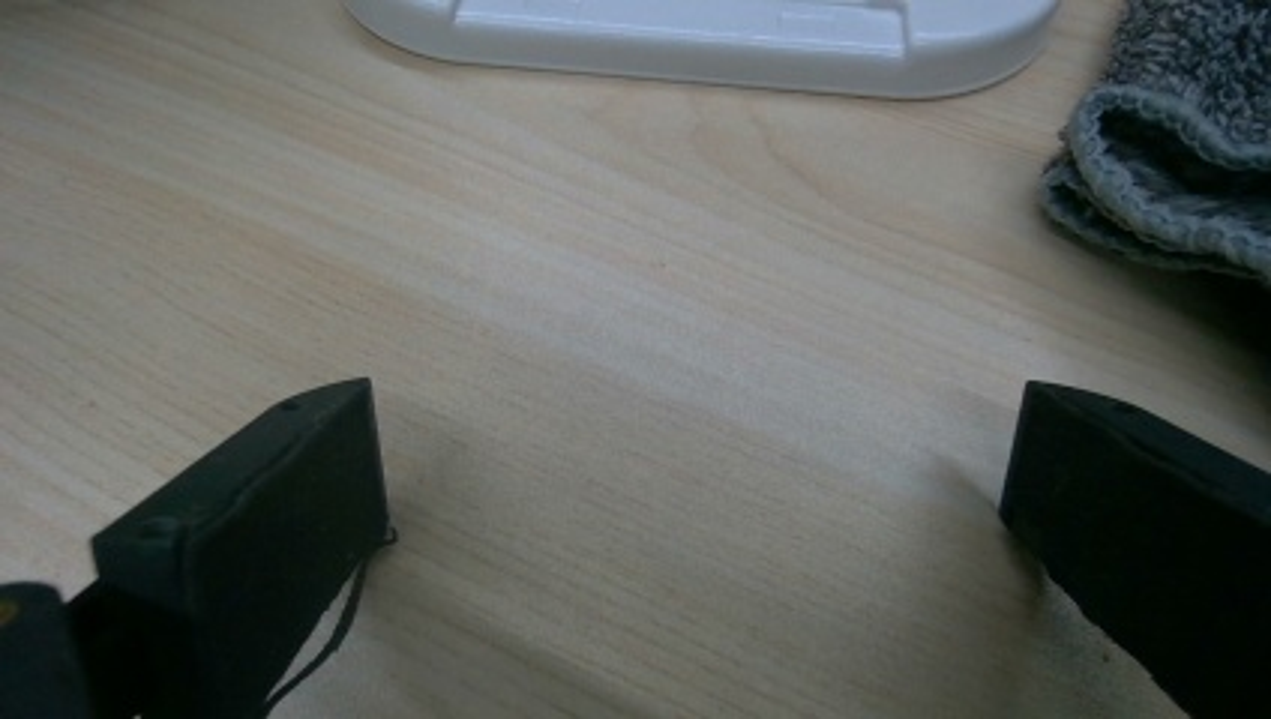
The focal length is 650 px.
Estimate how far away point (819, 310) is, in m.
0.114
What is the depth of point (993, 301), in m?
0.115
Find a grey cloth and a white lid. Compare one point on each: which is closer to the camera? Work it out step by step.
Grey cloth: pixel (1158, 175), depth: about 10.2 cm
White lid: pixel (894, 49), depth: about 13.0 cm
Comparison: 10.2 < 13.0
Answer: grey cloth
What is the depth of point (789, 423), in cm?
10.4
